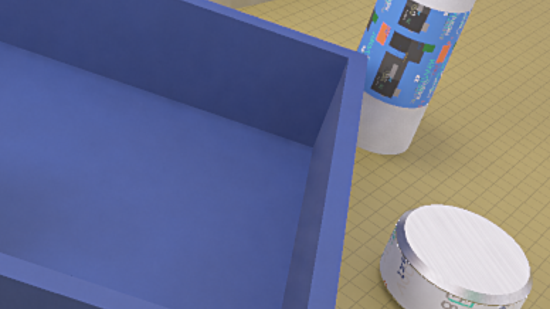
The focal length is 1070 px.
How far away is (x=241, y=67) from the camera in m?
0.690

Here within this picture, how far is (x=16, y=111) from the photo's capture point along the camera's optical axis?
25.44 inches

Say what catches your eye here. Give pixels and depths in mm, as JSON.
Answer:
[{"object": "can", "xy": [455, 272], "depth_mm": 593}]

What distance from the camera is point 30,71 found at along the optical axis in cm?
68.6

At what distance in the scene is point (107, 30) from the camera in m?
0.689

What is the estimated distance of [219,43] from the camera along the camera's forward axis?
2.242 feet

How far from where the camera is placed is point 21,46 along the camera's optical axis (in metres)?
0.704

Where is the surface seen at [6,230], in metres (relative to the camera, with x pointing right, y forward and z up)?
(-0.141, 0.558, -0.040)

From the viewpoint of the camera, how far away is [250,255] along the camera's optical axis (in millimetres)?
602

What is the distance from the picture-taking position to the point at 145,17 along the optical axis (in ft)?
2.234
